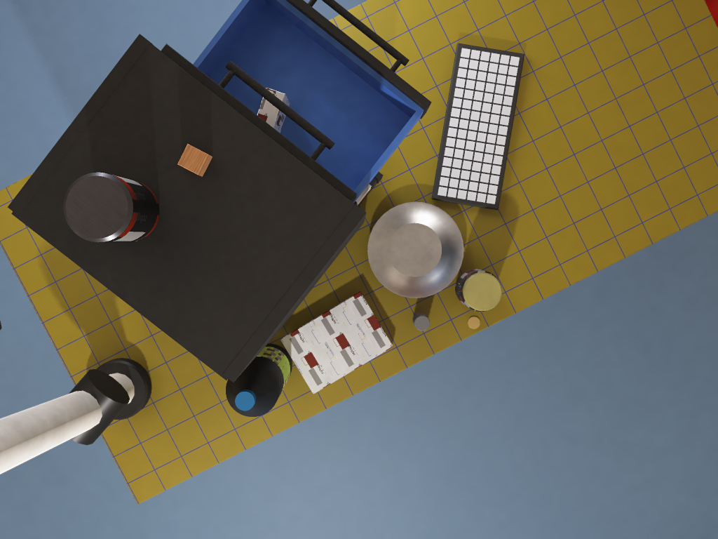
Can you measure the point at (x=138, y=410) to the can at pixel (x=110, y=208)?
Around 2.4ft, point to point.

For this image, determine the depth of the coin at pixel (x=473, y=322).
Around 4.6ft.

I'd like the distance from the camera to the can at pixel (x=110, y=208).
Estimated at 2.5ft.

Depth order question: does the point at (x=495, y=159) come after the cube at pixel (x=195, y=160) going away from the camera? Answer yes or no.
yes

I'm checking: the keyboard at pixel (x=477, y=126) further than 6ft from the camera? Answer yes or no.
no

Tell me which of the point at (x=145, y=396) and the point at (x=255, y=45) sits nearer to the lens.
The closer one is the point at (x=255, y=45).

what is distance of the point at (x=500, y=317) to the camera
4.7ft or so.

